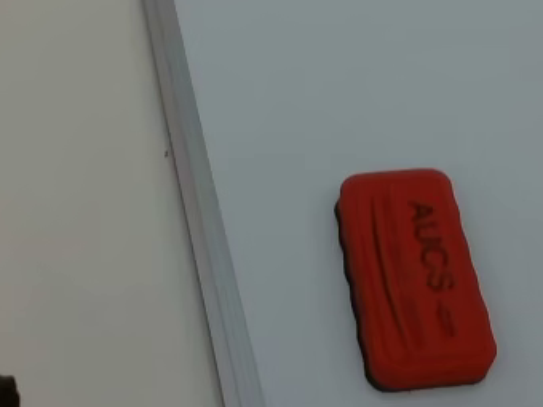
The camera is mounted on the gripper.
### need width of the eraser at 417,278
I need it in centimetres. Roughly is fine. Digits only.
6

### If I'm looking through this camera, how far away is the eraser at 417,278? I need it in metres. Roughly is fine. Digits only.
0.44

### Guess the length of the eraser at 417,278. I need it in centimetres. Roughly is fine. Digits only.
11

